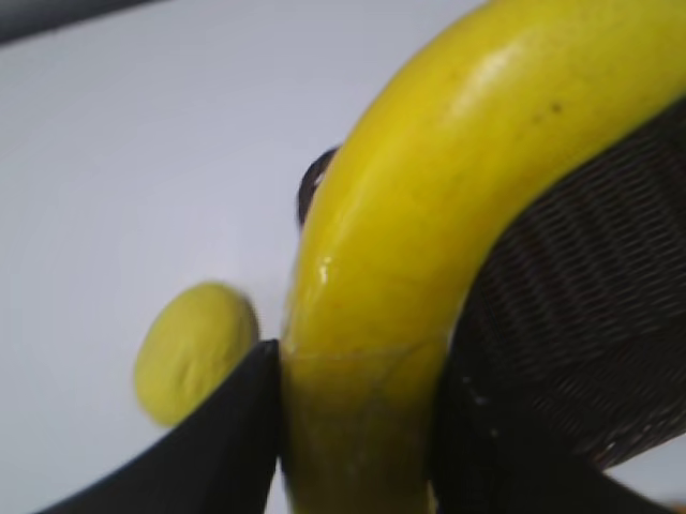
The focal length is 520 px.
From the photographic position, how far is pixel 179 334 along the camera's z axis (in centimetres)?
32.3

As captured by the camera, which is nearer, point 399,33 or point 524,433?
point 524,433

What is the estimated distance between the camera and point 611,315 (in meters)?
0.35

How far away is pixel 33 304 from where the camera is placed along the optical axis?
383 mm

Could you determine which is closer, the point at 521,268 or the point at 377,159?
the point at 377,159

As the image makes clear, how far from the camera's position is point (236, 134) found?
405 millimetres

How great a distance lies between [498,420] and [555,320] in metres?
0.29

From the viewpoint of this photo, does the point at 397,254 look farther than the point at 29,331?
No

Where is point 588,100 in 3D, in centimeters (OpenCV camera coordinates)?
(3.4, -2.0, 7.5)

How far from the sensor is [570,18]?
72mm

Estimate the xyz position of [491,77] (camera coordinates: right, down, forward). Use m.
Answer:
(0.020, -0.023, 0.074)

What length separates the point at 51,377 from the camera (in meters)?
0.37

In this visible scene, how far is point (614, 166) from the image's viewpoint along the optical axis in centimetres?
37.3

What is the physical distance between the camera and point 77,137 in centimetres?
41.2

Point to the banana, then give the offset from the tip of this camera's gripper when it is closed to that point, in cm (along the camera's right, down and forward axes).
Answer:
(429, 214), offset (1.0, -3.7, -4.2)

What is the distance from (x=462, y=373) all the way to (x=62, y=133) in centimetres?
41.2

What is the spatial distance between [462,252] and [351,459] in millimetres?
39

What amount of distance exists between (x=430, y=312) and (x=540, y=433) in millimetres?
25
